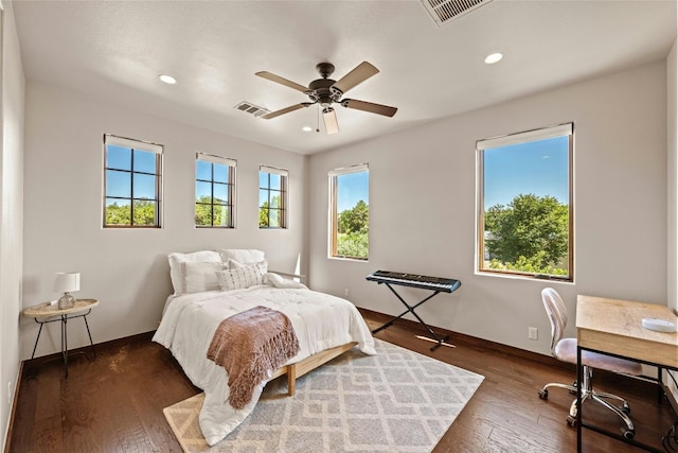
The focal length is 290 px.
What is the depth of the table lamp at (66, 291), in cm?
270.1
